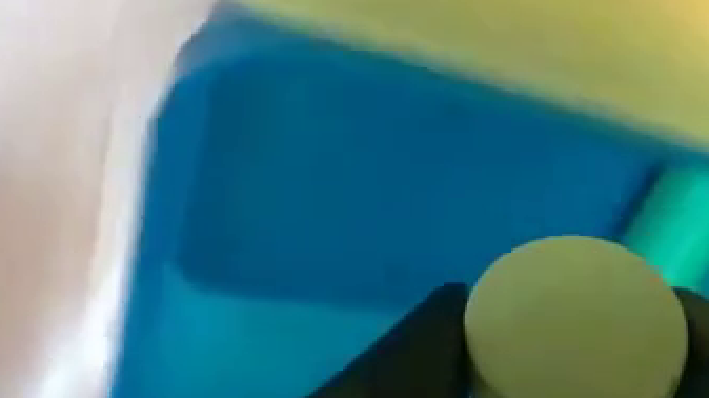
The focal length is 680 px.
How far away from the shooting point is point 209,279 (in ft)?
0.74

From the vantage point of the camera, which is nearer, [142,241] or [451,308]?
[451,308]

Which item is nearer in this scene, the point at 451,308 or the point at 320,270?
the point at 451,308

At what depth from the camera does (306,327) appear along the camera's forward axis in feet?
0.80

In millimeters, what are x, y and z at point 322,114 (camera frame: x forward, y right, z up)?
(194, -8, 23)

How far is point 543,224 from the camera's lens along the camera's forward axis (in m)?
0.23

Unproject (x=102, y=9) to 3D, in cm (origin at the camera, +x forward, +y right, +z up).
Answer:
(17.4, -5.8, 4.5)

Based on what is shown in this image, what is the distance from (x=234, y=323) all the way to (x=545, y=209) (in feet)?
0.36

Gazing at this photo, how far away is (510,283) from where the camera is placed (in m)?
0.09

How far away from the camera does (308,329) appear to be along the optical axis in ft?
0.80

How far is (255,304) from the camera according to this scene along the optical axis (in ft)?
0.77

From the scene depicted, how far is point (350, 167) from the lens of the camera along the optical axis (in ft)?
0.68

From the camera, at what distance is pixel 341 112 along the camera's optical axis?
19.4 centimetres

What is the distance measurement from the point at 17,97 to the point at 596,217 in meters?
0.17

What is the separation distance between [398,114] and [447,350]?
0.12m

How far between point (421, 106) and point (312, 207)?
0.05 metres

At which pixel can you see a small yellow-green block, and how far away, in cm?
(573,367), 8.3 cm

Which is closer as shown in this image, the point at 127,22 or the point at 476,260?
the point at 127,22
